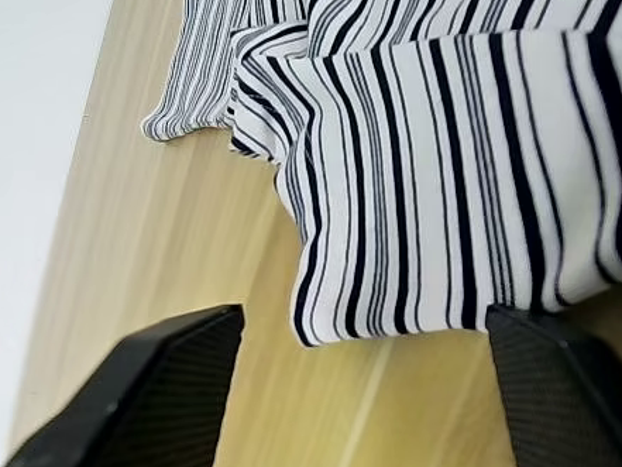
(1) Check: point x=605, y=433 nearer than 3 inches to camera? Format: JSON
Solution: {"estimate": true}
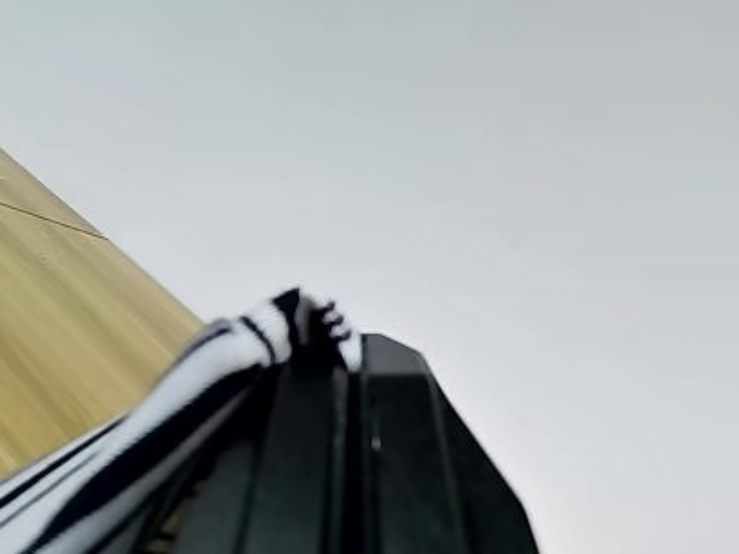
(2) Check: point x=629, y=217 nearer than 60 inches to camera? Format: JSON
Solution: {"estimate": true}
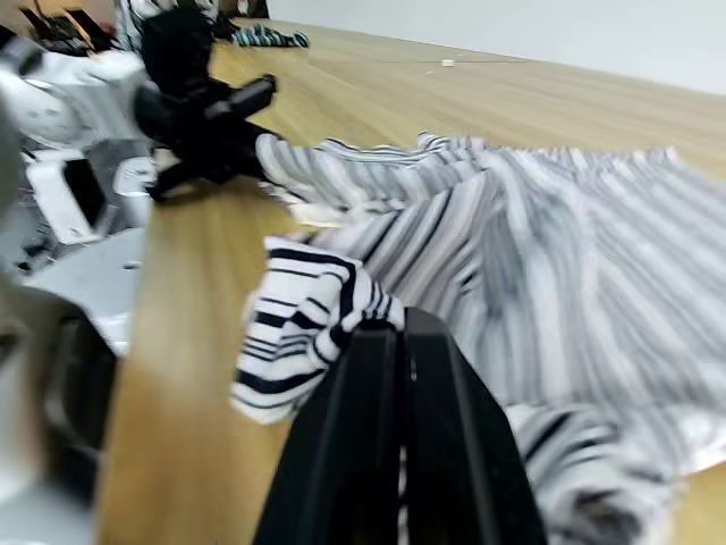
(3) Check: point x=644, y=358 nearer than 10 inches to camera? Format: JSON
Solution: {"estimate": true}
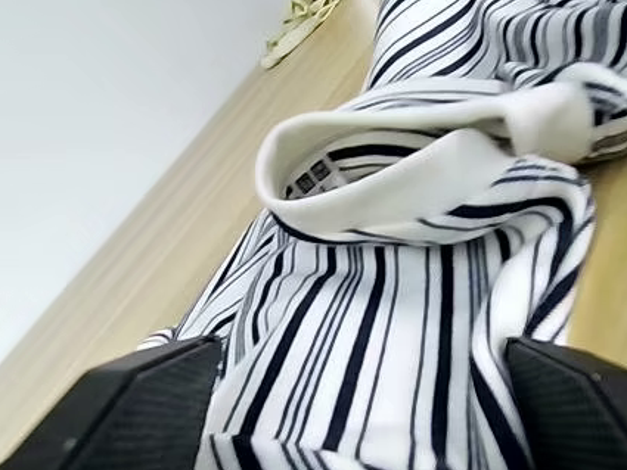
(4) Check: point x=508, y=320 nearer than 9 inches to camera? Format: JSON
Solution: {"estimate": true}
